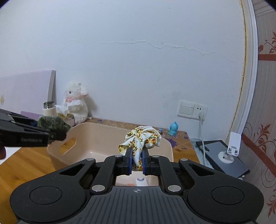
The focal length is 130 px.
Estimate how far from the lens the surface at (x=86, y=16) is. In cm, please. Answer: 53.9
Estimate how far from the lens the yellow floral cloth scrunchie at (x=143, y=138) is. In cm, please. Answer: 14.9
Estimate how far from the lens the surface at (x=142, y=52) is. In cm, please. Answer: 61.4
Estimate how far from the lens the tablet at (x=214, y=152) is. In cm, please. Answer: 61.0
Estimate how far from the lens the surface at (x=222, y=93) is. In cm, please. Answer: 64.1
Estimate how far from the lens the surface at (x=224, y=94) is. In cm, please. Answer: 64.2
